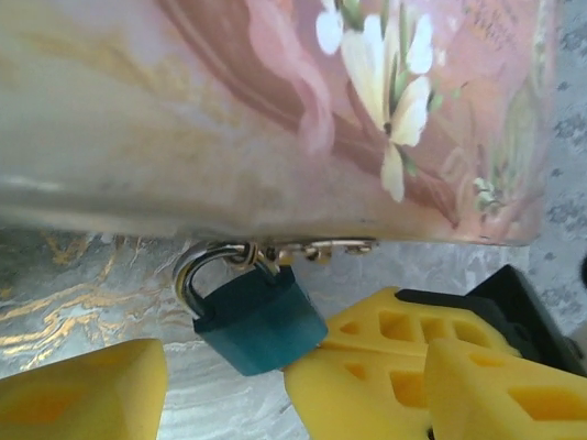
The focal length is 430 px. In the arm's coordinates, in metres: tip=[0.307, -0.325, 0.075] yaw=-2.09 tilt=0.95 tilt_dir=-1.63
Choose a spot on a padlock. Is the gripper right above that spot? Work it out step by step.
Padlock: at (259, 321)
Going straight down, the gripper lands at: (248, 346)
Gap right in the image ~ 0.000 m
Gap up in the image ~ 0.007 m
Image right, in the arm's axes = (cos(yaw), sin(yaw)) = (cos(-2.09), sin(-2.09)) = (-0.496, -0.868)
Image up, in the arm's axes = (-sin(yaw), cos(yaw)) = (0.868, -0.496)
Move = gap right * image right + gap up * image up = 0.000 * (-0.496, -0.868) + 0.007 * (0.868, -0.496) = (0.006, -0.003) m
Target = tip + move = (0.307, -0.325) + (0.006, -0.003) = (0.313, -0.328) m
Distance to move = sqrt(0.006**2 + (-0.003)**2) = 0.007 m
Lined up (within 0.02 m)? 0.007 < 0.02, so yes
